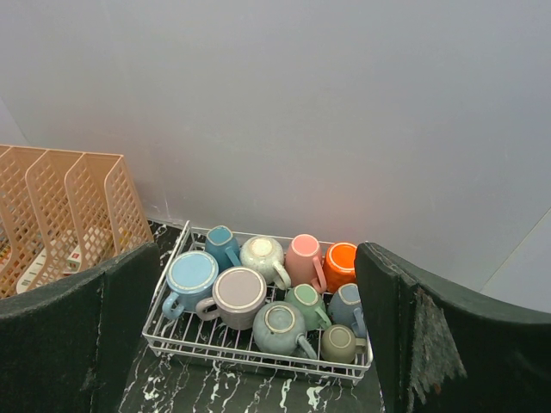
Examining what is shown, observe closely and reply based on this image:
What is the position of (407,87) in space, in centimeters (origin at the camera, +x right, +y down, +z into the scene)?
(20.6, -19.2, 52.7)

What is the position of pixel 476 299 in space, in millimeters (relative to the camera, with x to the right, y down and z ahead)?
(48, 22, 81)

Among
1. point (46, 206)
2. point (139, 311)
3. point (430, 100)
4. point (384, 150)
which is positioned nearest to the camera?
point (139, 311)

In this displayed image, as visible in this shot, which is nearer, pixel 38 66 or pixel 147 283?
pixel 147 283

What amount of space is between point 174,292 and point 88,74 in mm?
491

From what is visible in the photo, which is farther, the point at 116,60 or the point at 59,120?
the point at 59,120

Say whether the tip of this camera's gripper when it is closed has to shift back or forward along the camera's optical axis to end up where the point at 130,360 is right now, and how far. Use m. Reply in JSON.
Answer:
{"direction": "back", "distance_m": 0.031}

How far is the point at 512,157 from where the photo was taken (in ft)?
1.770

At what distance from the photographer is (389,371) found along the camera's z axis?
109mm

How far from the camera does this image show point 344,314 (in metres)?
0.633

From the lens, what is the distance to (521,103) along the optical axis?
485 millimetres

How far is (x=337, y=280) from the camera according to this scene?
0.685m

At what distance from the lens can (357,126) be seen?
1.956 ft

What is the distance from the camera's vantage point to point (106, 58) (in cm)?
66.7

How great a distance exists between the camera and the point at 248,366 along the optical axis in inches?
26.18

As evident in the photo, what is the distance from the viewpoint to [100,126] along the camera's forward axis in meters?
0.797

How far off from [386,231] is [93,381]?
707mm

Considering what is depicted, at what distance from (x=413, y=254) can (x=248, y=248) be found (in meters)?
0.368

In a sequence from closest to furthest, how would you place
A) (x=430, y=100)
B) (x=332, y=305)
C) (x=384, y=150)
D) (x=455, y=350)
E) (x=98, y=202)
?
(x=455, y=350) < (x=430, y=100) < (x=384, y=150) < (x=332, y=305) < (x=98, y=202)

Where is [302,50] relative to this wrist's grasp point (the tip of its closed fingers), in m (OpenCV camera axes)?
(0.051, -0.274, 0.393)

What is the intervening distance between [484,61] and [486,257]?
40.6 centimetres

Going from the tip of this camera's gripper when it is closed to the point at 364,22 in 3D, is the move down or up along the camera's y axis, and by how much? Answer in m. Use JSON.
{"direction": "up", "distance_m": 0.289}

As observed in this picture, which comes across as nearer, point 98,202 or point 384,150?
point 384,150

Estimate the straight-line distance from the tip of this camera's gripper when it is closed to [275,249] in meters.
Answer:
0.560

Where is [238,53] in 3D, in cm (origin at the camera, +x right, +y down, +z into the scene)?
(-6.4, -26.7, 57.8)

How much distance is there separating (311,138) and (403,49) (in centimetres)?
21.6

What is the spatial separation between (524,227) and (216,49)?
2.101 ft
